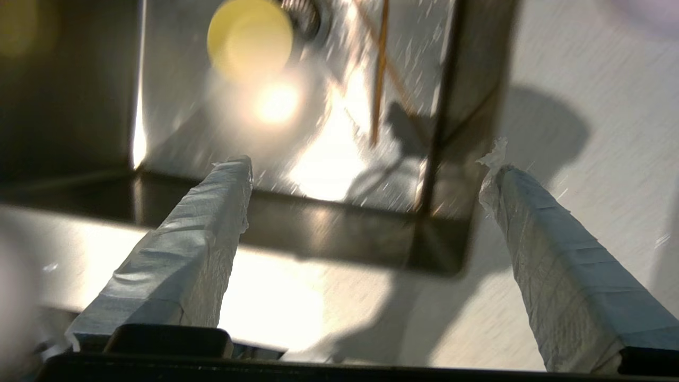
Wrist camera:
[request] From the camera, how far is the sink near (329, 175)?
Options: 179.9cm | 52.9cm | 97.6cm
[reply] 52.9cm
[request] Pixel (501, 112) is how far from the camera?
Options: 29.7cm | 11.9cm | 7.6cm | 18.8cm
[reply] 29.7cm
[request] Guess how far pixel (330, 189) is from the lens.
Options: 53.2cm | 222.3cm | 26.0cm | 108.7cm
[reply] 53.2cm
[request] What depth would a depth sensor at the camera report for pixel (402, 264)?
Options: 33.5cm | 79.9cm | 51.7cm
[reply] 33.5cm
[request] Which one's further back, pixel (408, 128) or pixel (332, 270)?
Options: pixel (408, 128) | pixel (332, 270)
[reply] pixel (408, 128)
